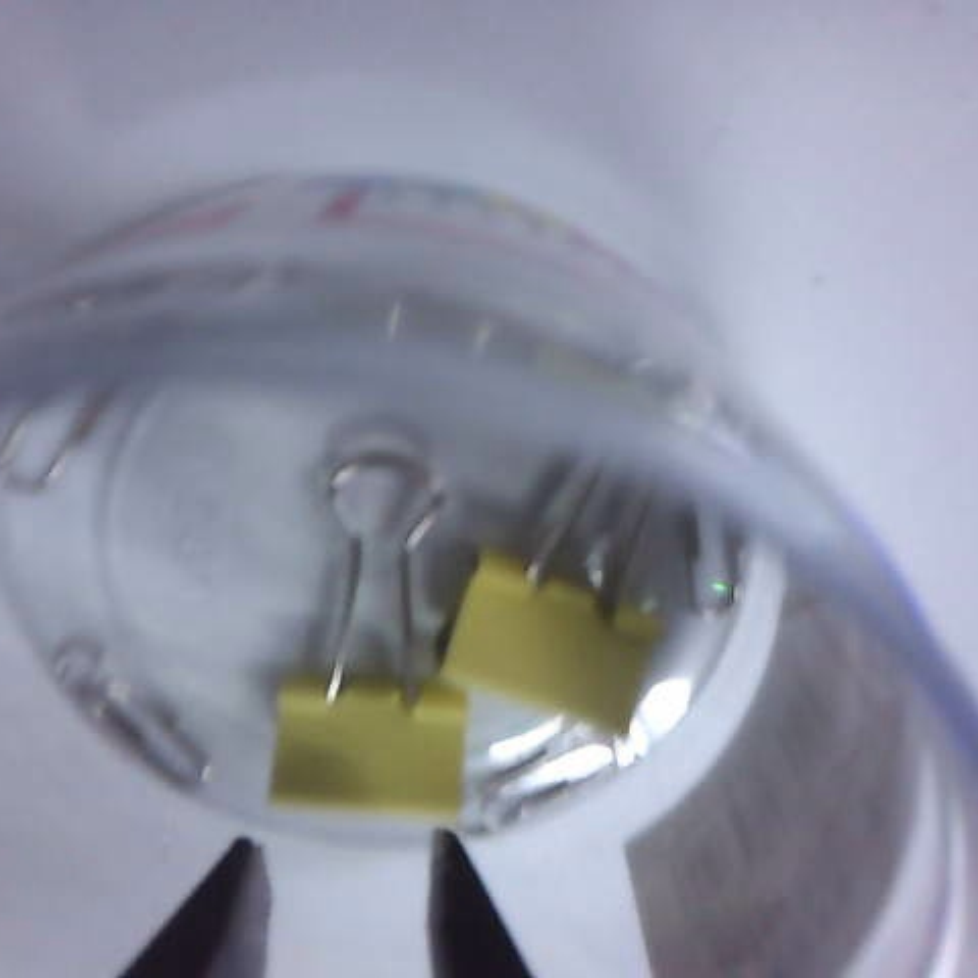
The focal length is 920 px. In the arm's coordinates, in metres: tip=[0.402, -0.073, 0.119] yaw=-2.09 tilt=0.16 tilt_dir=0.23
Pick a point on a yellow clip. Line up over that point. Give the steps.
Yellow clip: at (530, 642)
Spot straight below the gripper: (393, 704)
Gap right in the image ≈ 0.016 m
Gap up in the image ≈ 0.012 m
Image right, in the arm's axes = (cos(yaw), sin(yaw)) = (cos(-2.09), sin(-2.09)) = (-0.496, -0.868)
Image up, in the arm's axes = (-sin(yaw), cos(yaw)) = (0.868, -0.496)
Move = gap right · image right + gap up · image up = 0.016 · (-0.496, -0.868) + 0.012 · (0.868, -0.496) = (0.002, -0.020) m
New position = tip + move = (0.402, -0.073) + (0.002, -0.020) = (0.404, -0.093) m
Length of the move = √(0.002² + (-0.020)²) = 0.02010 m
Lined up already (within 0.02 m)? 0.02010 ≥ 0.02, so no
